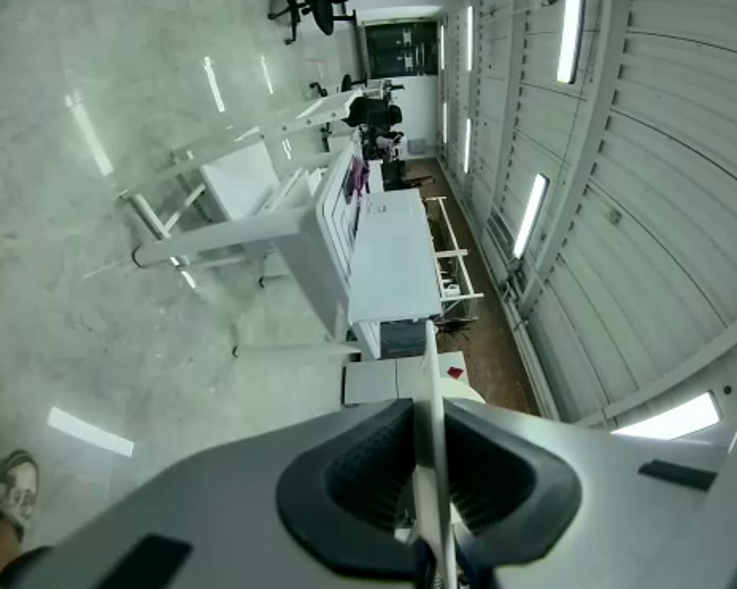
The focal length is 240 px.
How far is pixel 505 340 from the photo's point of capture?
3412mm

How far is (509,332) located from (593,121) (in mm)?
3160

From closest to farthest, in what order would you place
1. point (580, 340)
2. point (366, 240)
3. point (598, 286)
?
1. point (366, 240)
2. point (598, 286)
3. point (580, 340)

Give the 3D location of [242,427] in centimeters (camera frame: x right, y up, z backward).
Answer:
(-68.5, -69.6, -116.1)

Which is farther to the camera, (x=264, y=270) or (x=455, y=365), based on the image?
(x=455, y=365)

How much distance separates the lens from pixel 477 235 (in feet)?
15.295

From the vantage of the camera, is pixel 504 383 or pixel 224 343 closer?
pixel 224 343

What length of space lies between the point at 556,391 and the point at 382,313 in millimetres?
3574

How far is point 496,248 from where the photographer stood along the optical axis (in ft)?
12.762

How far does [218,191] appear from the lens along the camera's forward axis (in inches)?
25.25

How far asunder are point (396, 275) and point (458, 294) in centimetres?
303.9

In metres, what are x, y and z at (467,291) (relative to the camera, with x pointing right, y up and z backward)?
(1.508, 0.042, -3.459)

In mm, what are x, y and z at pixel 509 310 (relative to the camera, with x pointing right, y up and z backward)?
(2262, -279, -3470)

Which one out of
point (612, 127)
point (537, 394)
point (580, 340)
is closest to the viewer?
point (612, 127)

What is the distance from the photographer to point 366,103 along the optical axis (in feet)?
8.958

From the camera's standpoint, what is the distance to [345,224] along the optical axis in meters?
0.741

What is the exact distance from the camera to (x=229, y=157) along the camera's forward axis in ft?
2.182

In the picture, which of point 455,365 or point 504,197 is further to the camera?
point 504,197

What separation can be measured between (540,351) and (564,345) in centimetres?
62.0

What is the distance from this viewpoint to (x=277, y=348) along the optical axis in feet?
3.855

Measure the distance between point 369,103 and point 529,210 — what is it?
2.563m

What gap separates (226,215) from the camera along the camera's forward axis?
2.244 feet

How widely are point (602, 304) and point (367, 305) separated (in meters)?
2.559
